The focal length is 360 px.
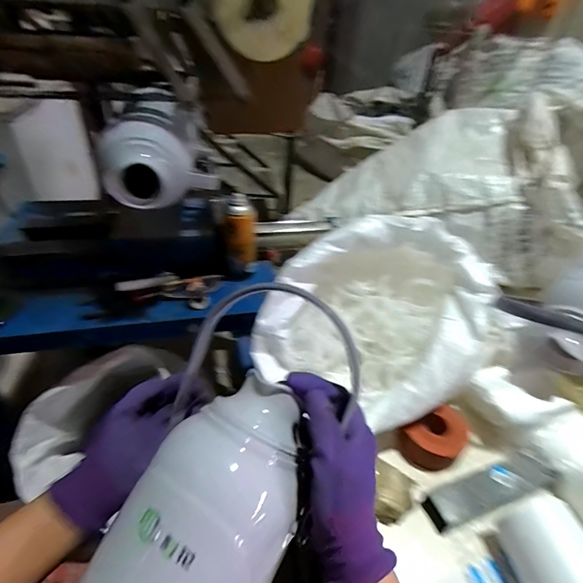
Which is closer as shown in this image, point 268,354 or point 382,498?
point 382,498

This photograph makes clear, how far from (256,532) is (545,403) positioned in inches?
19.62

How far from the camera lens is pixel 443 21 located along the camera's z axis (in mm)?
1573

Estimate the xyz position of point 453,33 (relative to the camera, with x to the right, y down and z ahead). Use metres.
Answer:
(0.706, -1.124, 1.585)

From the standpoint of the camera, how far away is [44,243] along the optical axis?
2.235ft

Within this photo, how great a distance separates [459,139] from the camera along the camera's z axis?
102.7 cm

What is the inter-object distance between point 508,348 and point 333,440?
0.490 meters

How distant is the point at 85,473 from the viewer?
0.357m

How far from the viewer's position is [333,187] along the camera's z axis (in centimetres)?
113.1

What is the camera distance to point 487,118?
102.6 centimetres

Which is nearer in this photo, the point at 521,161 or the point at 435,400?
the point at 435,400

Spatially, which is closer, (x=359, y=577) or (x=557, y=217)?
(x=359, y=577)

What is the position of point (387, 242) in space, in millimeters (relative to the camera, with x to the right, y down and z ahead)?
(169, -87, 644)

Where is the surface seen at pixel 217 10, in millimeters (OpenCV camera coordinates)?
(-102, -385, 498)

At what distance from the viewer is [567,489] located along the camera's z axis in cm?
50.2

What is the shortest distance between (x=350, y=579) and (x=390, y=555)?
41 millimetres

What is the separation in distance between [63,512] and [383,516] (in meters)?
0.372

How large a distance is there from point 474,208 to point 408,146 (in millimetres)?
314

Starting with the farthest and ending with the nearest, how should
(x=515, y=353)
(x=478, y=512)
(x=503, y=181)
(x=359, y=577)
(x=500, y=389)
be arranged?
(x=503, y=181) > (x=515, y=353) > (x=500, y=389) > (x=478, y=512) > (x=359, y=577)

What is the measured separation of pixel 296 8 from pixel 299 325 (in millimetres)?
491

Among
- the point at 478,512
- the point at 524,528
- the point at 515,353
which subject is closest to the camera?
the point at 524,528

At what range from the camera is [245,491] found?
0.313 metres

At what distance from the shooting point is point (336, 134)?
8.967ft
